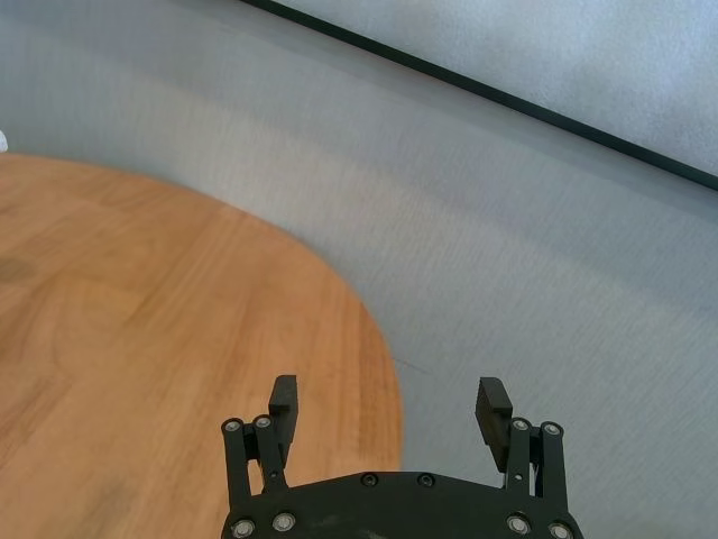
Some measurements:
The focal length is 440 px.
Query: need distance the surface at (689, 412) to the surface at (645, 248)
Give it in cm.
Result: Around 23.0 centimetres.
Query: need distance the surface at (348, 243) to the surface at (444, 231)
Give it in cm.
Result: Around 12.4 centimetres.
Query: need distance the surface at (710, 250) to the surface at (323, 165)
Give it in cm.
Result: Around 43.9 centimetres.
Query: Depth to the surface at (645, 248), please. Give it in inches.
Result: Around 19.0 inches.
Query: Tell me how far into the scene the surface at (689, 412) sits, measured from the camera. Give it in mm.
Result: Around 545 millimetres.
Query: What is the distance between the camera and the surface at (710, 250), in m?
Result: Around 0.467 metres.
